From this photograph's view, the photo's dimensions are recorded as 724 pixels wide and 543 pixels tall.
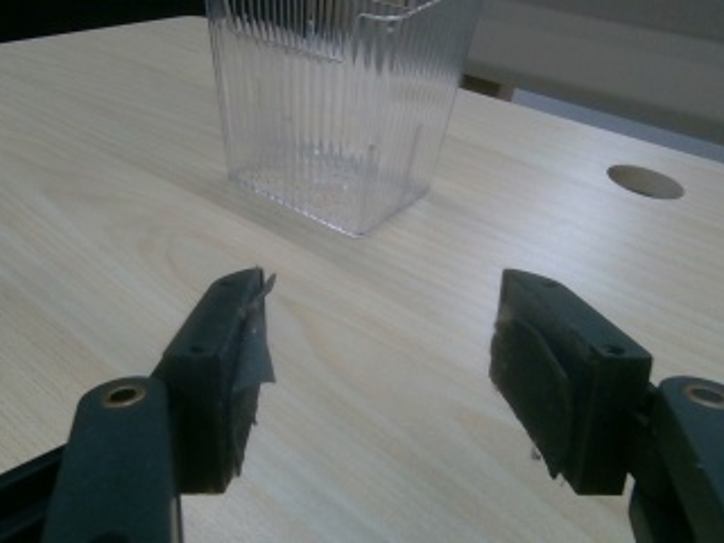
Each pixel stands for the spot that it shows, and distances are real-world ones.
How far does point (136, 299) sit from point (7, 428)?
0.067 metres

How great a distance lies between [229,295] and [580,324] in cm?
5.8

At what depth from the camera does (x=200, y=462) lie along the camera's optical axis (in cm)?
7.1

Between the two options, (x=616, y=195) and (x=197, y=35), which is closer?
(x=616, y=195)

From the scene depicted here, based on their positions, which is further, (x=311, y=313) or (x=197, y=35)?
(x=197, y=35)

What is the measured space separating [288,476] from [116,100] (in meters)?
0.331

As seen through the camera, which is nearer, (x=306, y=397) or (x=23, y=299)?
(x=306, y=397)

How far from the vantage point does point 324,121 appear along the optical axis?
0.224 meters

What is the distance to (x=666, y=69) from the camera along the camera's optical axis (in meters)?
1.278

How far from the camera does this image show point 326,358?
0.624ft

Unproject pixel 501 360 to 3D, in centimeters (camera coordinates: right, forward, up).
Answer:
(2.7, 9.7, -1.7)

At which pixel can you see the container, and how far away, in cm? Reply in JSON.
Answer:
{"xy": [338, 102], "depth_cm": 21.5}

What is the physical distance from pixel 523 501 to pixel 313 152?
0.171 m

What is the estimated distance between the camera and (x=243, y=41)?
0.748ft

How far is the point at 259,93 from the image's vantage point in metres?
0.238

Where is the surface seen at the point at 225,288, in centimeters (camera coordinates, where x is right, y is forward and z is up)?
(-2.6, 9.0, -0.3)

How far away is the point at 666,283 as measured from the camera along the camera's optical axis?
0.829ft

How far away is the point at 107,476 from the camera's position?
2.00 inches
